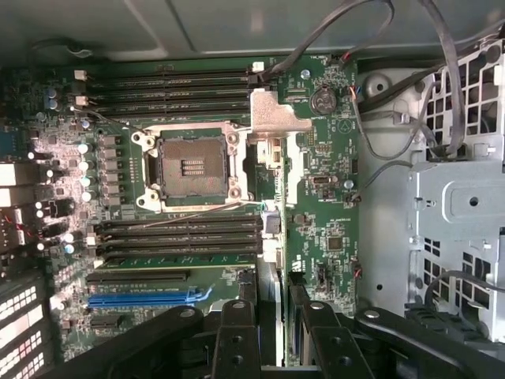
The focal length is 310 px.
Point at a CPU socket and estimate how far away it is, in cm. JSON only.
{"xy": [192, 174], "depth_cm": 26.9}
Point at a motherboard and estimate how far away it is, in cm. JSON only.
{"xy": [155, 178], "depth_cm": 26.9}
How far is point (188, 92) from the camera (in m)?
0.262
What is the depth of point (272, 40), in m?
0.236
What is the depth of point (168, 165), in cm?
26.7
